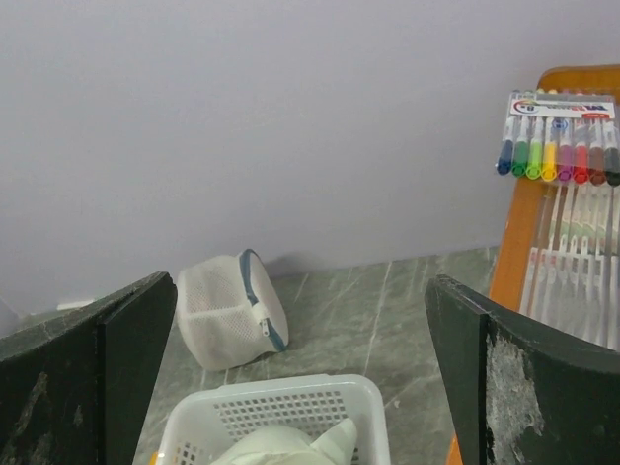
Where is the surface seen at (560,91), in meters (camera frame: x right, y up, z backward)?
(0.268, 0.151, -0.450)

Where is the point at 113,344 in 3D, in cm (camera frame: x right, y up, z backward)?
(-4.8, -2.7, -10.5)

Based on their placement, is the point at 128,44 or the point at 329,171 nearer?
the point at 128,44

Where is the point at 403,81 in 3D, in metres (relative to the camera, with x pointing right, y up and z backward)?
(0.118, 0.190, -0.537)

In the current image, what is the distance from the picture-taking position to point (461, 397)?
113mm

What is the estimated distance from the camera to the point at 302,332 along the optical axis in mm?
690

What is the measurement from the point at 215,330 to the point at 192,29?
1.272ft

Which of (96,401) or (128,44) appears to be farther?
(128,44)

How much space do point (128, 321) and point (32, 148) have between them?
664mm

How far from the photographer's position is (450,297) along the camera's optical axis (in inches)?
4.71

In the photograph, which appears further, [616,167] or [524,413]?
[616,167]

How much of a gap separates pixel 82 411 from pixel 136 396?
2.8cm

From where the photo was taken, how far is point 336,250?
741mm

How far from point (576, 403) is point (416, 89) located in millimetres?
531

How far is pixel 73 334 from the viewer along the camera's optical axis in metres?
0.09

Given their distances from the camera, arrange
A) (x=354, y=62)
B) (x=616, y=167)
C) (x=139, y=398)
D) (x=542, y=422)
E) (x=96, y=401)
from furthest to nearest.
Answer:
(x=354, y=62) > (x=616, y=167) > (x=139, y=398) > (x=96, y=401) > (x=542, y=422)

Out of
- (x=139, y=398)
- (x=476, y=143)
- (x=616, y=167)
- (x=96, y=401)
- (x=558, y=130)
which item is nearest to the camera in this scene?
(x=96, y=401)

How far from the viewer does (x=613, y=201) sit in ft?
1.41

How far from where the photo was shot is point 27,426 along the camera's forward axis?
0.245 feet

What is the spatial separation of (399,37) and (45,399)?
0.52 meters

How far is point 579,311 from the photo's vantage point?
16.46 inches

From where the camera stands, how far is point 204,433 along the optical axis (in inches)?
21.06

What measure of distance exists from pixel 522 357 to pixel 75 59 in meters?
0.63
